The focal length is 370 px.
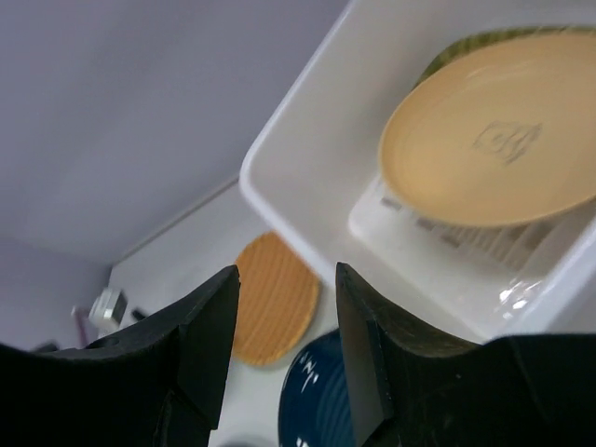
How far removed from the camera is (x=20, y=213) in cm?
74.2

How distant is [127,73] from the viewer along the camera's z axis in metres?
0.499

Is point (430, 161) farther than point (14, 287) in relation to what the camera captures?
No

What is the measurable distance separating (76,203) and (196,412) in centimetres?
76.6

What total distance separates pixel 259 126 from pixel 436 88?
31.6cm

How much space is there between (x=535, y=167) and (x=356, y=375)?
0.802ft

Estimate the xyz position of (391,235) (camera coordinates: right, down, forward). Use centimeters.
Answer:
(9.9, 1.0, 39.9)

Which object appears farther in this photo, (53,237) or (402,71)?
(53,237)

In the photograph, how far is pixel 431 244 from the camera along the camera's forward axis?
0.362m

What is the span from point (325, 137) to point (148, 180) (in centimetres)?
44.2

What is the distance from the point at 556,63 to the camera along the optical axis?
0.944ft

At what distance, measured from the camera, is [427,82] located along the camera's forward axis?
1.140 feet

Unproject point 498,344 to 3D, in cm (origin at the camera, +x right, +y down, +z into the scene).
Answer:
(1.9, 1.1, 3.4)

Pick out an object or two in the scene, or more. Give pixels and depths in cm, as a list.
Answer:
- yellow plate (494, 140): 29.8 cm

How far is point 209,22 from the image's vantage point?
450mm

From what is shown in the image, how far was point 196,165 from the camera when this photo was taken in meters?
0.659

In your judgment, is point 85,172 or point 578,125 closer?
point 578,125

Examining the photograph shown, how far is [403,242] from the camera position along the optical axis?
38.5cm
